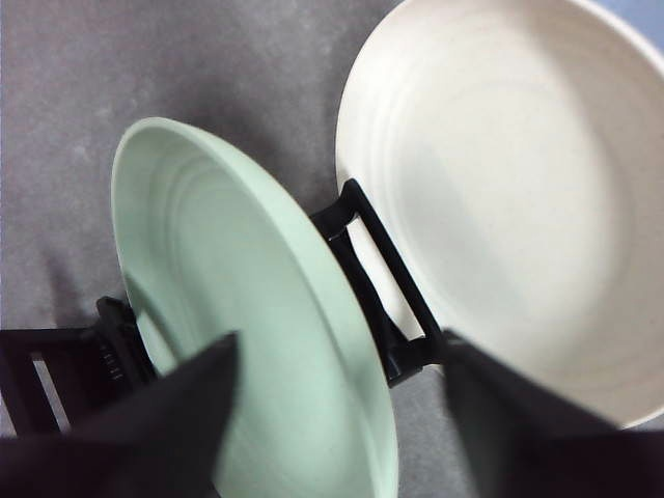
The direct distance between the green plate seen at (250, 312) and point (509, 90) works out to 14.9cm.
Measured from the camera, the green plate seen at (250, 312) is 21.4cm away.
Looking through the camera, point (467, 91) is about 21.8cm away.
The real-world distance between point (238, 143) and point (125, 95) is approximately 8.7cm.
The camera is separated from point (642, 260) by 16.6cm.
Out of point (238, 143) and point (575, 25), closest to the camera is point (575, 25).
In camera coordinates, point (516, 184) has a depth of 21.6cm.
In the real scene, point (642, 260) and point (516, 184) are separated by 6.5cm, point to point.
